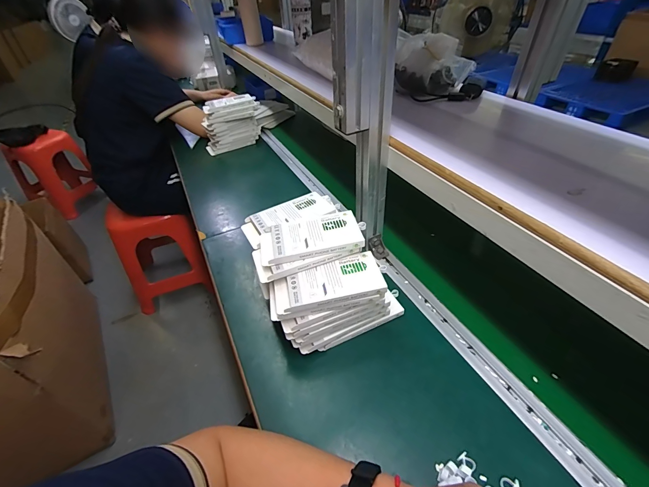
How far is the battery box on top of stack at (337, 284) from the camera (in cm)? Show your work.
Edges: (276, 305), (382, 274)
Actual size ≈ 16.0 cm
Size in the image = √((382 - 276)² + (305 - 274)²) = 110 px
Focal length ≈ 310 px
Depth = focal length · actual size / size in the image = 310 · 16.0 / 110 = 45.1 cm
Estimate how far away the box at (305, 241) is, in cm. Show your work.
Edges: (260, 250), (360, 229)
Actual size ≈ 15.9 cm
Size in the image = √((360 - 260)² + (250 - 229)²) = 102 px
Depth = focal length · actual size / size in the image = 310 · 15.9 / 102 = 48.3 cm
